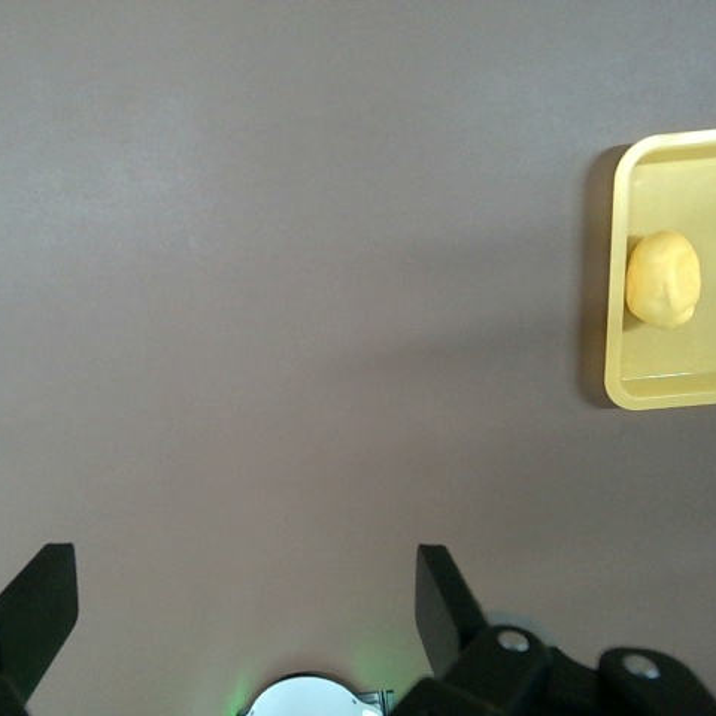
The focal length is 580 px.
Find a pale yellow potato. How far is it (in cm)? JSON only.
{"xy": [664, 261], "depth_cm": 52.2}
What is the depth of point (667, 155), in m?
0.529
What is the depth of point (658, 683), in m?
0.091
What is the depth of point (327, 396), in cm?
60.3
